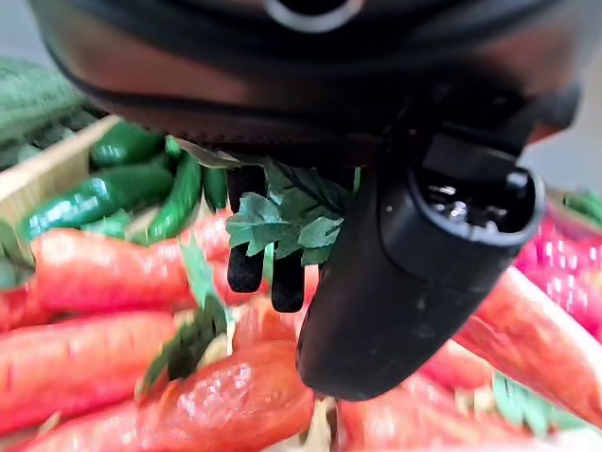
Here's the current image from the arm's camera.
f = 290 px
Of pixel (564, 379) and pixel (339, 373), is the latter farther from the camera? Return a boolean.
false

I need to know which is nearer the camera, pixel (298, 203) or pixel (311, 81).
Going with pixel (311, 81).

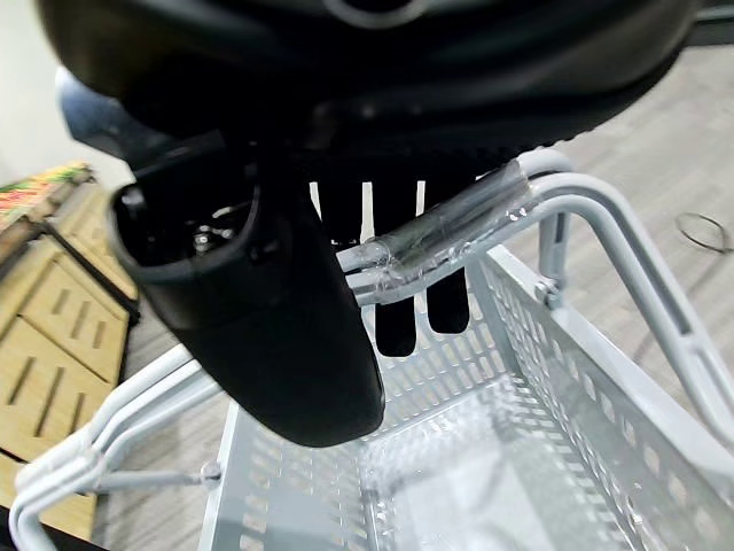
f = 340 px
Of pixel (622, 220) and pixel (623, 72), is the latter farther from the camera? Return a boolean.
false

I need to know which is nearer the camera, pixel (699, 385) or pixel (146, 138).
Going with pixel (146, 138).

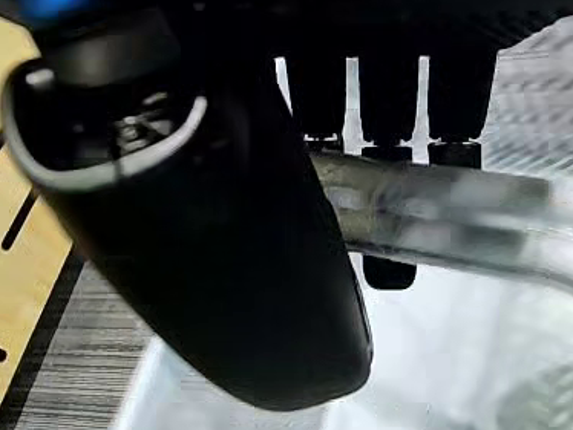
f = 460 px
Of pixel (106, 343) and pixel (487, 185), is the latter farther from the camera? Return a boolean.
false

I need to know which is nearer the camera, pixel (296, 306) or pixel (57, 354).
Going with pixel (296, 306).

